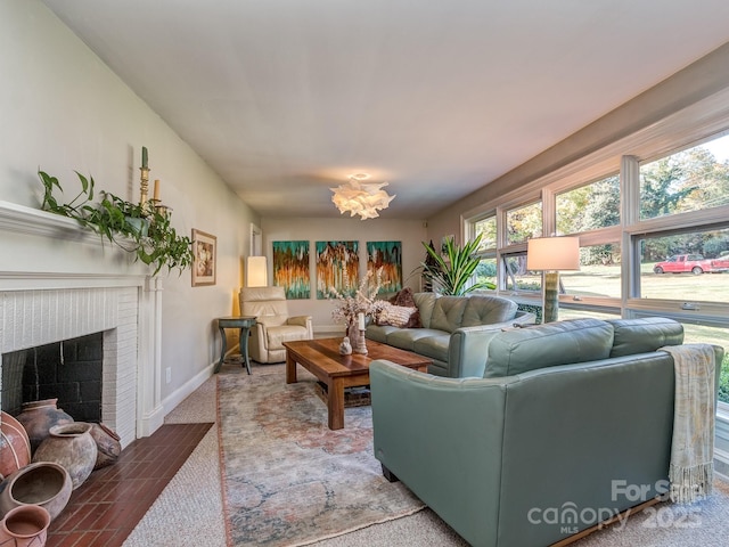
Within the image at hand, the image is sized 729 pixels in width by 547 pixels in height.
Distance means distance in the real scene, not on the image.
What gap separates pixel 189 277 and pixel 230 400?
4.05 feet

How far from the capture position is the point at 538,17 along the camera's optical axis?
1.77 m

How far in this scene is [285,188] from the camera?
4988 mm

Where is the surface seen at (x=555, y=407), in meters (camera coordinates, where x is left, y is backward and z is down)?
(-0.66, -1.26, 0.47)

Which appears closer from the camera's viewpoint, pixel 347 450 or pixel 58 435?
pixel 58 435

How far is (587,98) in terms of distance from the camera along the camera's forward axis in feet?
8.46

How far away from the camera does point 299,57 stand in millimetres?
2070

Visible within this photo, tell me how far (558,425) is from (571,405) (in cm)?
9

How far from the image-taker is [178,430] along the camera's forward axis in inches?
102

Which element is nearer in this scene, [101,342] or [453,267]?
[101,342]

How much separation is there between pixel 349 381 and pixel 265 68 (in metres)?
2.10

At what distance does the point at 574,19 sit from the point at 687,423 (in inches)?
76.8

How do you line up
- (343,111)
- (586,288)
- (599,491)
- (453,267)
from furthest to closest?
1. (453,267)
2. (586,288)
3. (343,111)
4. (599,491)

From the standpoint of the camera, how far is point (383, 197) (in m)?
3.98

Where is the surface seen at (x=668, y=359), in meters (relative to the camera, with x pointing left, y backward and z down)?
(-1.29, -1.54, 0.37)

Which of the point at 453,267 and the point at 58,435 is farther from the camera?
the point at 453,267

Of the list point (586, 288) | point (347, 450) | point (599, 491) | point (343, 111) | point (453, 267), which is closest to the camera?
point (599, 491)

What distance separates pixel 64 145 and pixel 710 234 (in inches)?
146

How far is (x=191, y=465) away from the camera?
2.08 meters

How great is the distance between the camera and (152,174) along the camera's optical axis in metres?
2.77

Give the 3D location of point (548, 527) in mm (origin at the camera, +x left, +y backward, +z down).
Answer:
(-663, -1305, 914)

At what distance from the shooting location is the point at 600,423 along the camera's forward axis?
1375 mm

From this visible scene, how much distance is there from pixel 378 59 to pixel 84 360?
2.55 meters
